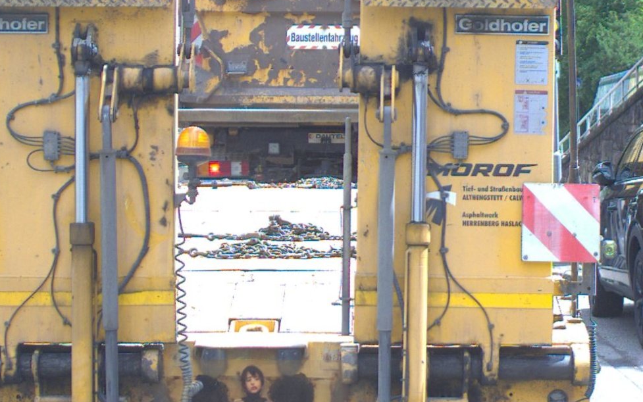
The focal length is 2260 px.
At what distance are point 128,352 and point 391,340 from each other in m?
0.97

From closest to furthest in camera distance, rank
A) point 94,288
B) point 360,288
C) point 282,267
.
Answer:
point 94,288 < point 360,288 < point 282,267

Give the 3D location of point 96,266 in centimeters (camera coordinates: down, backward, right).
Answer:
(23, -816, -81)

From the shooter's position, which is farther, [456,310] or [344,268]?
[344,268]

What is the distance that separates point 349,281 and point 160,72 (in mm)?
1719

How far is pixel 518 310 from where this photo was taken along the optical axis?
8192mm

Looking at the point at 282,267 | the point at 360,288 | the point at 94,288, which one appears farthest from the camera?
the point at 282,267

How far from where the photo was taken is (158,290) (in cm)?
825

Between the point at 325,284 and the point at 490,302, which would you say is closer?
the point at 490,302

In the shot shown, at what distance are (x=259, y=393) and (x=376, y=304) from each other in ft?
2.01

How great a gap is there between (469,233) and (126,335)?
130cm

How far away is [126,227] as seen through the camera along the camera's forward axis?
321 inches

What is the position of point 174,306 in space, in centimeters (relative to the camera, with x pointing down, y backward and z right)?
(38, -829, -54)

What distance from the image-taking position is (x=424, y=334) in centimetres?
816

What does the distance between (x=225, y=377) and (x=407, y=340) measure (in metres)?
0.75

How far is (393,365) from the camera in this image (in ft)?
26.7

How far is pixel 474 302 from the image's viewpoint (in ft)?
27.1

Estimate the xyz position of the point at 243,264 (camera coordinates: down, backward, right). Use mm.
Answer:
(288, -10360, -357)

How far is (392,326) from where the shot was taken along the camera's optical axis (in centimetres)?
811

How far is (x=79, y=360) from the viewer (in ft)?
26.7

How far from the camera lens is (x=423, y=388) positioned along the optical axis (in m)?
8.12

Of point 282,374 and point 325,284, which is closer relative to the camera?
point 282,374

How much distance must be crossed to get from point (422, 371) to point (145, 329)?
1024mm
